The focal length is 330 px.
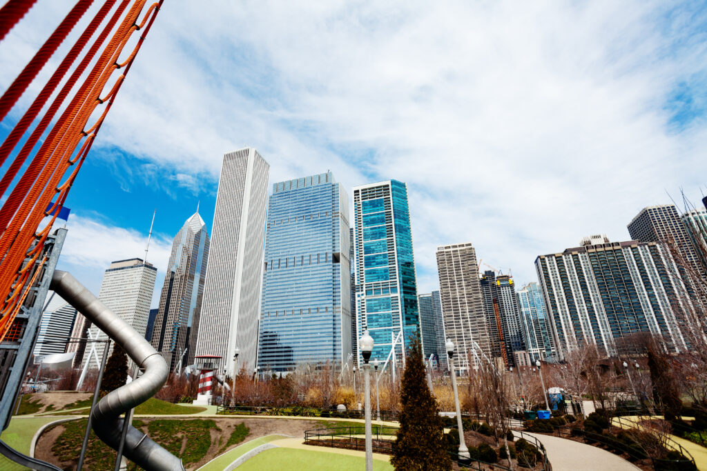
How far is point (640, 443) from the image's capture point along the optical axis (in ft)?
60.2

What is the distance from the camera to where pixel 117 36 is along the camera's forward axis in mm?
4031

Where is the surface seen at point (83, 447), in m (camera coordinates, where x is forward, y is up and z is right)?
(14.25, -9.06, -11.56)

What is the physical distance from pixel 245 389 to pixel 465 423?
3680 cm

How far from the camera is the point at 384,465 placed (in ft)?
65.6

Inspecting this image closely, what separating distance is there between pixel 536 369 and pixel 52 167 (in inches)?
3257

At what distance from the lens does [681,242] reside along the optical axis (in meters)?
12.0

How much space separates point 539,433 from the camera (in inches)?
1158

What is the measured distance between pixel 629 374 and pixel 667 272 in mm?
33080

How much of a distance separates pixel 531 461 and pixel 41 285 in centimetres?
2606

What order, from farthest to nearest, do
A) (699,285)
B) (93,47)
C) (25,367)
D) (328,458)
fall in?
(328,458) → (25,367) → (699,285) → (93,47)

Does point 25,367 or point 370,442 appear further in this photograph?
point 25,367

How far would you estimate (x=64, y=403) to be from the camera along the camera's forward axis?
3284 cm

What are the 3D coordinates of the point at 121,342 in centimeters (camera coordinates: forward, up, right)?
(1359, -436, -947)

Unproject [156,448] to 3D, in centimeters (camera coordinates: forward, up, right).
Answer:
(1342, -859, -794)

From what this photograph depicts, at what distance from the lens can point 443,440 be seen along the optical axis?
16.6m

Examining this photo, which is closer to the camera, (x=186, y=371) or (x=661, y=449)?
(x=661, y=449)

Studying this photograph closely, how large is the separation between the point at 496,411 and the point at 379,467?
9.40 metres

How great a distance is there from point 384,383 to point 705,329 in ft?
151

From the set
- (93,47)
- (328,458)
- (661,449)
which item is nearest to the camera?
(93,47)

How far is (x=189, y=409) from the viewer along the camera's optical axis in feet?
131

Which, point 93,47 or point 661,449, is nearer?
point 93,47

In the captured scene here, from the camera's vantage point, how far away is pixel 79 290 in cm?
1467
